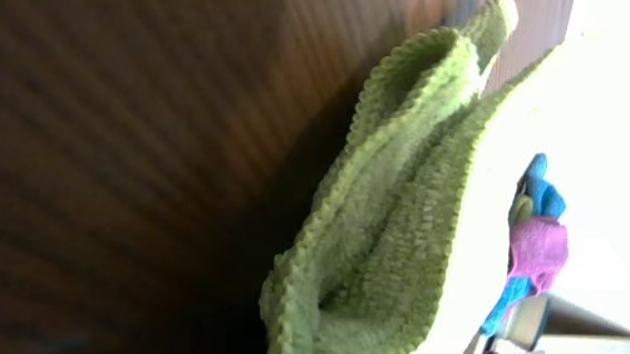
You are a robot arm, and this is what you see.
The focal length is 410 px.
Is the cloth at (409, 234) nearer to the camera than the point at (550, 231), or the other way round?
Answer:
The cloth at (409, 234) is closer.
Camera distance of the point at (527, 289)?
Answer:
Its depth is about 57.3 cm.
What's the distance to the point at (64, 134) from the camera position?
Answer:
4.4 cm, roughly.
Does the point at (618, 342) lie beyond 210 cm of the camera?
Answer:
no
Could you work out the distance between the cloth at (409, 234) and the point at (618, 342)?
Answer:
Somewhere around 147.2 cm.
